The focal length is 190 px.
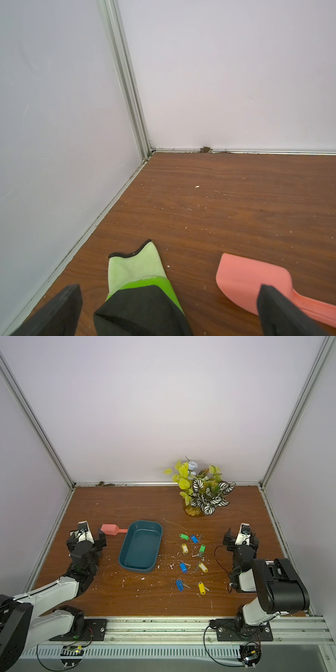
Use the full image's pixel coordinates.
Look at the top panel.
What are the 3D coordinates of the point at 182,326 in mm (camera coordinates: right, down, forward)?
(15, 158, 190)

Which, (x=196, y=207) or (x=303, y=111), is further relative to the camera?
(x=303, y=111)

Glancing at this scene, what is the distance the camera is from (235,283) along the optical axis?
202 mm

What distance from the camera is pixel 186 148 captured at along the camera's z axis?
0.58 meters

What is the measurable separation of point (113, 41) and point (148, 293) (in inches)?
19.19

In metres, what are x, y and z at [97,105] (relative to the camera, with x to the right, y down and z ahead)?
(-0.161, -0.129, 0.432)

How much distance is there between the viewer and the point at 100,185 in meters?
0.45

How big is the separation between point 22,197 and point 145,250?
0.21m

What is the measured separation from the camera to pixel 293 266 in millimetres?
238

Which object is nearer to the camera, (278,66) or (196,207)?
(196,207)

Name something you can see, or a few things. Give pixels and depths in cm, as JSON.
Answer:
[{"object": "pink plastic scoop", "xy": [244, 276], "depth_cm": 20.5}]

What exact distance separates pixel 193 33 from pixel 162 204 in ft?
1.17

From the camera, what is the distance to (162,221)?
340 mm

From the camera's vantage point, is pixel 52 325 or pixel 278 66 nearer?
pixel 52 325

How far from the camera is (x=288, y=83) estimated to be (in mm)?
415

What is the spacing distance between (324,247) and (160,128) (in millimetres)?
462

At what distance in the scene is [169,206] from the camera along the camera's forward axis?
1.207 ft

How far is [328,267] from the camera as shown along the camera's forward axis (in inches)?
9.07
